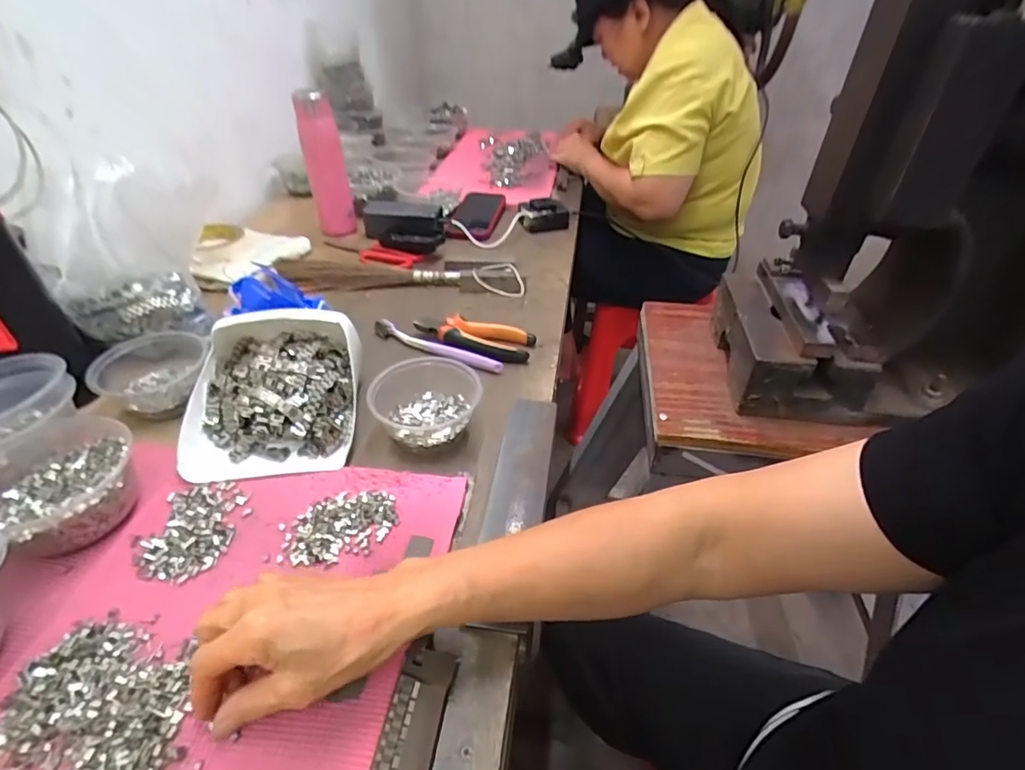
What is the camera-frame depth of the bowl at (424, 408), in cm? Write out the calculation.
Opposite edges: (365, 397), (482, 397)
Actual size parallel to the image plane ≈ 11.6 cm
Apparent size = 482 − 365 = 117 px
Focal length ≈ 520 px
Depth = focal length × actual size / apparent size = 520 × 11.6 / 117 = 51.6 cm
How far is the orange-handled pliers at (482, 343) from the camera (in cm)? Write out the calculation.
Opposite edges: (414, 321), (530, 357)
Actual size parallel to the image plane ≈ 14.8 cm
Apparent size = √((530 − 414)² + (357 − 321)²) = 121 px
Depth = focal length × actual size / apparent size = 520 × 14.8 / 121 = 63.6 cm
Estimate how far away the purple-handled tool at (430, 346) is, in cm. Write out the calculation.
Opposite edges: (375, 325), (501, 372)
Actual size parallel to the image plane ≈ 16.4 cm
Apparent size = √((501 − 375)² + (372 − 325)²) = 134 px
Depth = focal length × actual size / apparent size = 520 × 16.4 / 134 = 63.6 cm
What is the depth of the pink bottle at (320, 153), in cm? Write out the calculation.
Opposite edges: (306, 88), (342, 236)
Actual size parallel to the image plane ≈ 25.8 cm
Apparent size = √((342 − 306)² + (236 − 88)²) = 152 px
Depth = focal length × actual size / apparent size = 520 × 25.8 / 152 = 88.3 cm
